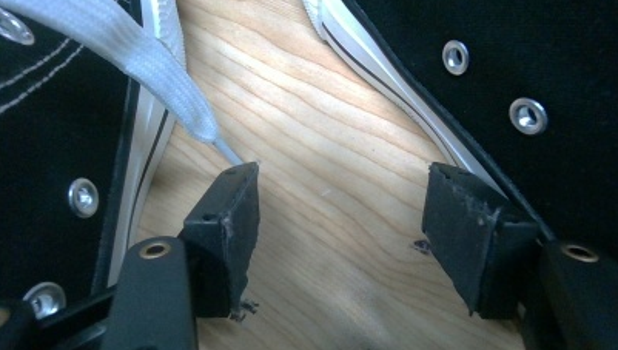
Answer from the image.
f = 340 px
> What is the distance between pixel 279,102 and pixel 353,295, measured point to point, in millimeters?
It's about 79 millimeters.
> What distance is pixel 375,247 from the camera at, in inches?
Around 4.1 inches.
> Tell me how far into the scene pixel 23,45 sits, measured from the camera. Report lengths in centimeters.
6.5 centimeters, roughly.
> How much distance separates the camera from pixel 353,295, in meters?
That's 0.098 meters.
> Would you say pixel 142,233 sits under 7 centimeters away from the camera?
No.
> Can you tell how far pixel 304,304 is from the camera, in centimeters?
About 9.7 centimeters from the camera.
